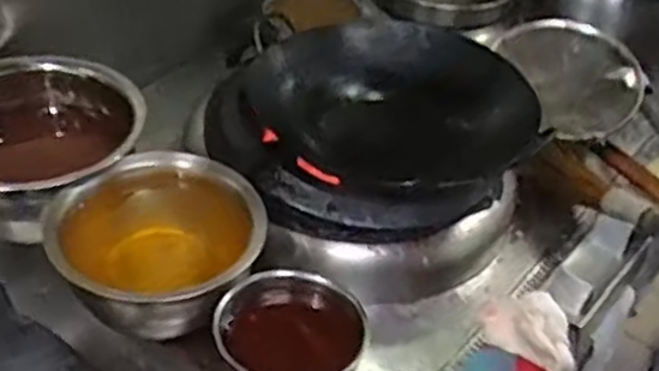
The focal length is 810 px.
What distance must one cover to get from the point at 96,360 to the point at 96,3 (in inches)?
28.45

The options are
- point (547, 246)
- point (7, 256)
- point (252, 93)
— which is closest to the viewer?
point (7, 256)

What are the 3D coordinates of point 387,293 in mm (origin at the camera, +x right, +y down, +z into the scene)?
(83, 156, 1168)

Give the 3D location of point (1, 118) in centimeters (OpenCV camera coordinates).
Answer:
(-49.0, -10.1, 120.1)

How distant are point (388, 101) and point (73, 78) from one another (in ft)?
1.510

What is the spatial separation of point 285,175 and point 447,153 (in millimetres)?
248

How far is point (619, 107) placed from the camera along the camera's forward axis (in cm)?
147.8

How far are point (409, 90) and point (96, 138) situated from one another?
474mm

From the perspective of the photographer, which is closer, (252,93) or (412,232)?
(412,232)

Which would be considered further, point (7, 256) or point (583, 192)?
point (583, 192)

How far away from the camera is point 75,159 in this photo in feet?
4.027

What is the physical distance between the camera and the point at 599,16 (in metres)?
1.898

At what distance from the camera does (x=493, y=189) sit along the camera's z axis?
1240 millimetres

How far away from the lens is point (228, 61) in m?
1.495

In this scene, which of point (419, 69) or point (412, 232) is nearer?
point (412, 232)

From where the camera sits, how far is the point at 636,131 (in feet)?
4.928

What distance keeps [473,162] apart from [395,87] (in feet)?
0.534

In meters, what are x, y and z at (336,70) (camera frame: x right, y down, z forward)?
(0.011, -0.179, 1.266)

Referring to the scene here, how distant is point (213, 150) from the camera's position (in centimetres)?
120.8

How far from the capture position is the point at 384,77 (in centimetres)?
125.2

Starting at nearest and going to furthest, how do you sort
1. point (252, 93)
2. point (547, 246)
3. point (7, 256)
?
point (7, 256)
point (252, 93)
point (547, 246)

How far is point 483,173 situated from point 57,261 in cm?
62.5

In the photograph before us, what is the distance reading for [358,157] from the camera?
126.3cm
